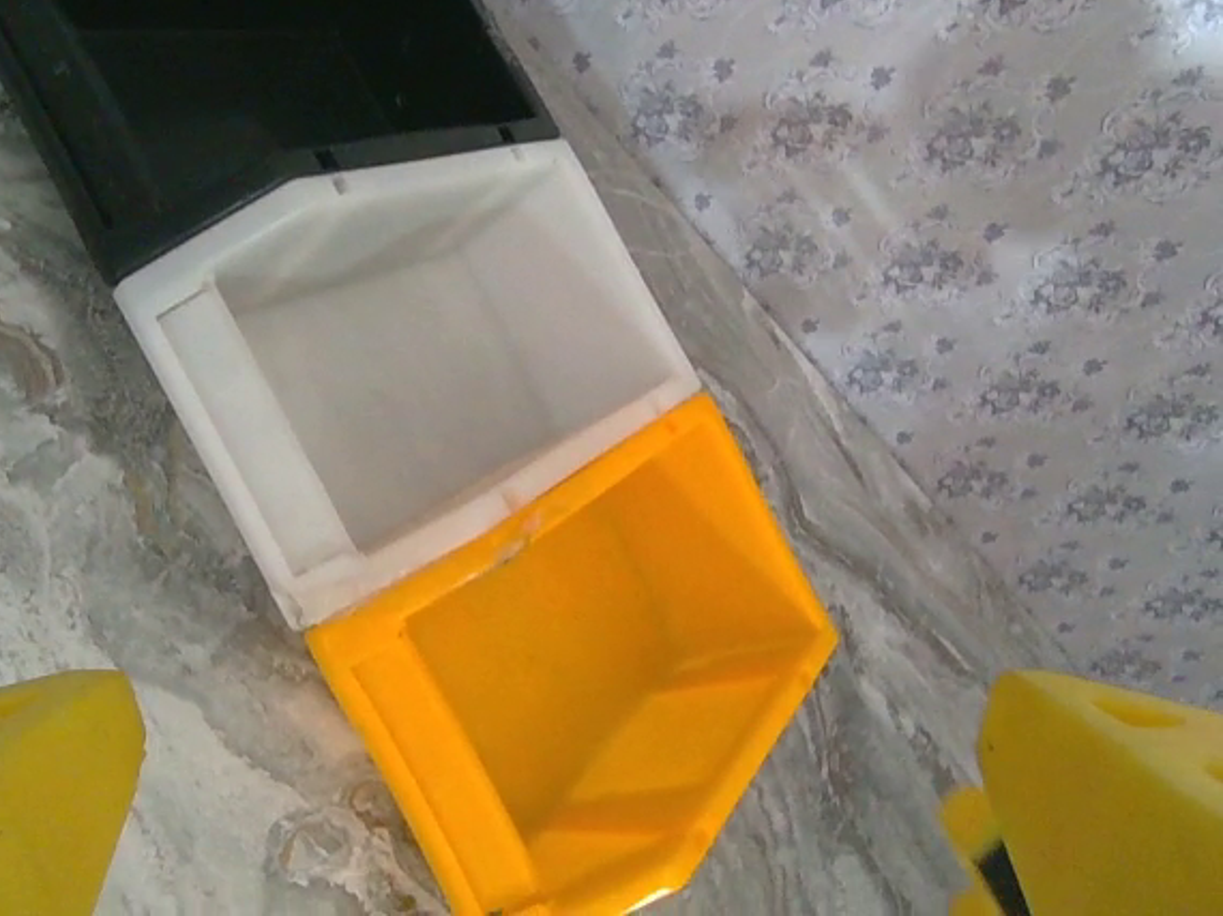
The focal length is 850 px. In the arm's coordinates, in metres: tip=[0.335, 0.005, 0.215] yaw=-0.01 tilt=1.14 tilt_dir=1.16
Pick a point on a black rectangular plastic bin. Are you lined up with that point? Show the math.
Black rectangular plastic bin: pixel (239, 61)
Going straight down, the gripper lands at: (74, 827)
Offset right in the picture ~ -0.020 m, ignoring height (the point only appears right of the landing spot because of the viewpoint)
Offset up in the picture ~ 0.291 m
Picture right, in the arm's axes = (cos(yaw), sin(yaw)) = (cos(-0.01), sin(-0.01)) = (1.000, -0.010)
Picture up, in the arm's axes = (-sin(yaw), cos(yaw)) = (0.010, 1.000)
Move = offset right * picture right + offset up * picture up = -0.020 * (1.000, -0.010) + 0.291 * (0.010, 1.000) = (-0.017, 0.291) m
Target = tip + move = (0.335, 0.005) + (-0.017, 0.291) = (0.318, 0.296) m
Distance to move = sqrt((-0.017)**2 + 0.291**2) = 0.291 m
Lined up (within 0.02 m)? 0.291 >= 0.02, so no
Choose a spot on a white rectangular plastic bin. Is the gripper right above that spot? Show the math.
White rectangular plastic bin: pixel (419, 391)
Going straight down, the gripper lands at: (74, 827)
Offset right in the picture ~ 0.087 m
Offset up in the picture ~ 0.172 m
Picture right, in the arm's axes = (cos(yaw), sin(yaw)) = (cos(-0.01), sin(-0.01)) = (1.000, -0.010)
Picture up, in the arm's axes = (-sin(yaw), cos(yaw)) = (0.010, 1.000)
Move = offset right * picture right + offset up * picture up = 0.087 * (1.000, -0.010) + 0.172 * (0.010, 1.000) = (0.089, 0.171) m
Target = tip + move = (0.335, 0.005) + (0.089, 0.171) = (0.424, 0.176) m
Distance to move = sqrt(0.089**2 + 0.171**2) = 0.193 m
Lined up (within 0.02 m)? 0.193 >= 0.02, so no
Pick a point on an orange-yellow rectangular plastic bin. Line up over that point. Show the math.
Orange-yellow rectangular plastic bin: pixel (591, 702)
Going straight down, the gripper lands at: (74, 827)
Offset right in the picture ~ 0.184 m
Offset up in the picture ~ 0.059 m
Picture right, in the arm's axes = (cos(yaw), sin(yaw)) = (cos(-0.01), sin(-0.01)) = (1.000, -0.010)
Picture up, in the arm's axes = (-sin(yaw), cos(yaw)) = (0.010, 1.000)
Move = offset right * picture right + offset up * picture up = 0.184 * (1.000, -0.010) + 0.059 * (0.010, 1.000) = (0.185, 0.057) m
Target = tip + move = (0.335, 0.005) + (0.185, 0.057) = (0.520, 0.062) m
Distance to move = sqrt(0.185**2 + 0.057**2) = 0.194 m
Already lined up (within 0.02 m)? 0.194 >= 0.02, so no
